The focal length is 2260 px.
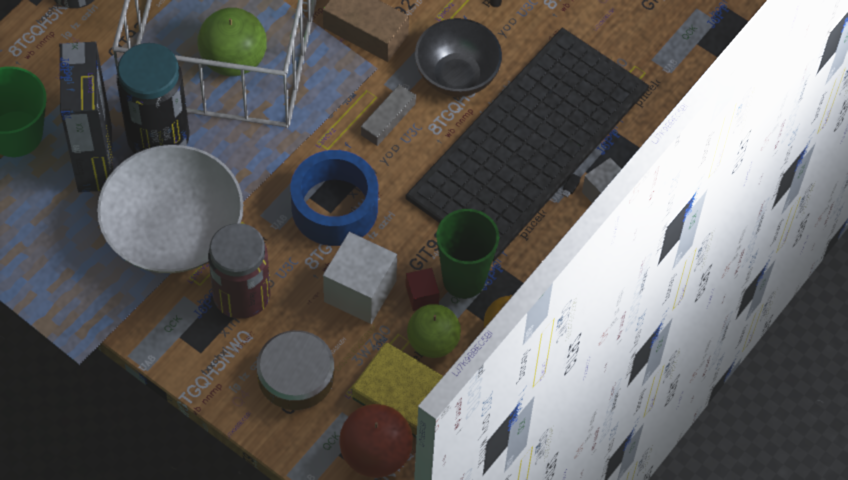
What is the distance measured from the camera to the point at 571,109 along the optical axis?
2669mm

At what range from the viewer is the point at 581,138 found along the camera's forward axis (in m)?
2.650

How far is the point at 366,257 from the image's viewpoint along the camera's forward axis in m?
2.514

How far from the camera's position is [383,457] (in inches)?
94.70

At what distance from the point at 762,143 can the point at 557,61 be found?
0.315m

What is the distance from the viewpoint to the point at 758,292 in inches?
121.88

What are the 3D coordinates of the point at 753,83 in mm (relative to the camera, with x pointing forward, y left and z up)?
(2276, -331, 157)

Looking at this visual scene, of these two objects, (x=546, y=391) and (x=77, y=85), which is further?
(x=77, y=85)

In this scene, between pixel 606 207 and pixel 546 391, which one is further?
pixel 546 391

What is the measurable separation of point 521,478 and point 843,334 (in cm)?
105.2

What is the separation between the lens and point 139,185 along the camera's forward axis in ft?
8.543

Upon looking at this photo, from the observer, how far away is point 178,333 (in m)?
2.536

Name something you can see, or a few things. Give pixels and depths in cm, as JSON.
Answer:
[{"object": "can", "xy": [295, 370], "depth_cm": 248.0}, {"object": "block", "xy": [388, 115], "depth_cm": 265.4}]

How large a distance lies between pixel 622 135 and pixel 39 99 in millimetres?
683

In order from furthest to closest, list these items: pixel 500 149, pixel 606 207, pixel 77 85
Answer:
pixel 500 149, pixel 77 85, pixel 606 207

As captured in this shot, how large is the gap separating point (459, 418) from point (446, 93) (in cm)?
68.5

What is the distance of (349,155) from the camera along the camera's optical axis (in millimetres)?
2596

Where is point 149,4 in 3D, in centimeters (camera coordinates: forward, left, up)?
(273.7, 33.2, 28.5)
